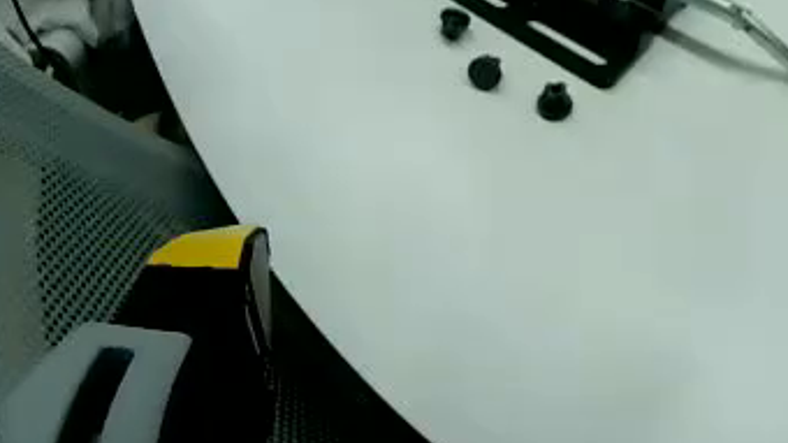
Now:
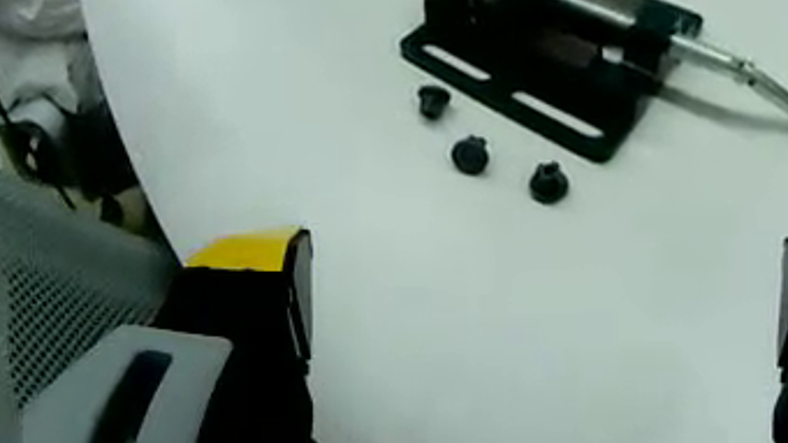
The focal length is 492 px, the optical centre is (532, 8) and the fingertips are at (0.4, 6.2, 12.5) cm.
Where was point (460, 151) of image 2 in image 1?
[476, 68]
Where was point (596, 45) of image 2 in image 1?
out of view
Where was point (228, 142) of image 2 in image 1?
[254, 57]
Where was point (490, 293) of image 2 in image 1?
[493, 199]
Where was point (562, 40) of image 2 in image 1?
out of view
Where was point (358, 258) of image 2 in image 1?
[371, 164]
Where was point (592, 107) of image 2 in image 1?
[599, 39]
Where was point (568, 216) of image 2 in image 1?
[572, 134]
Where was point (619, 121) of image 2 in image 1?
[624, 53]
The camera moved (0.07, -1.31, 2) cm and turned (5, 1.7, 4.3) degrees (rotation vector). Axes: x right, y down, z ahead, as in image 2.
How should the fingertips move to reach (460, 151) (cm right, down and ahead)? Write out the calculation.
In image 1: (476, 68)
Lens distortion: too large to triangulate
Estimated depth ≈ 22.7 cm
Right of the camera ≈ -3.4 cm
Down from the camera ≈ 6.8 cm
Offset = (right, down, depth) - fingertips = (-3.4, 6.8, 22.7) - (0.4, 6.2, 12.5) = (-3.8, 0.6, 10.2) cm
If I closed now, would that point be between the fingertips? no
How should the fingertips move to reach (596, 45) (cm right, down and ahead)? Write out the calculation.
In image 1: out of view, so can't triangulate
Estimated depth ≈ 27.1 cm
Right of the camera = (x - centre x) * depth / focal length = (596 - 532) * 27.1 / 492 = 3.5 cm
Down from the camera = (y - centre y) * depth / focal length = (45 - 8) * 27.1 / 492 = 2.0 cm
Offset = (right, down, depth) - fingertips = (3.5, 2.0, 27.1) - (0.4, 6.2, 12.5) = (3.1, -4.2, 14.6) cm
If I closed now, would that point be between the fingertips? no
